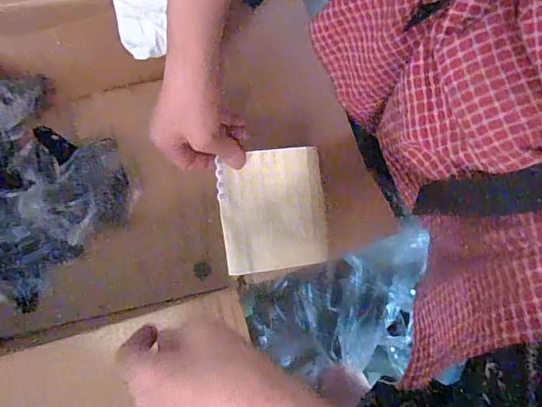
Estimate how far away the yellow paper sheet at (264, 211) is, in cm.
46.8
